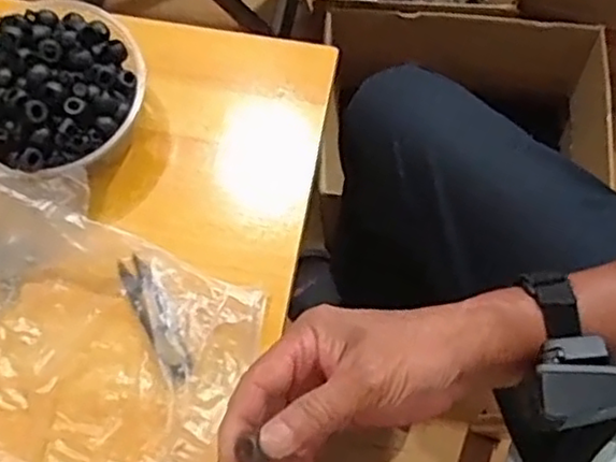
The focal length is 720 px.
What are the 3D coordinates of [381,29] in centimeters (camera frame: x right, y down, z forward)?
(10.0, -26.6, 94.6)

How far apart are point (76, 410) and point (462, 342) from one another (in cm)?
30.5

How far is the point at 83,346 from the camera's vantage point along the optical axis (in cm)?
55.2

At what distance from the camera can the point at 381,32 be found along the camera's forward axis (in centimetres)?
95.2

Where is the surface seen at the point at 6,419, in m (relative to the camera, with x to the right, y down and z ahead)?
(-0.211, 0.135, 0.537)

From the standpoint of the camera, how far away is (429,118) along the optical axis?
1.930ft

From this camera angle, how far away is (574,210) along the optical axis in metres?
0.555

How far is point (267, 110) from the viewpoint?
1.985 feet

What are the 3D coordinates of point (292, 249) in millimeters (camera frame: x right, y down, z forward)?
(-9, 15, 563)

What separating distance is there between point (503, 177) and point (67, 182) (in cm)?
32.8

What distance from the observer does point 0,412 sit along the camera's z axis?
1.768ft

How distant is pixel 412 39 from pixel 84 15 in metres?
0.499

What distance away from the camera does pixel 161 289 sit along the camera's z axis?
550 millimetres

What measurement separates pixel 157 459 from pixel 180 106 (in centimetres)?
27.9

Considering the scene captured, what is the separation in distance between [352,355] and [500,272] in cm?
27.1

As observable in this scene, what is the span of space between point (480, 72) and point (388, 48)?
0.442 ft

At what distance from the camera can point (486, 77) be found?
1.002 meters

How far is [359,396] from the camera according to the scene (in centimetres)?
35.2
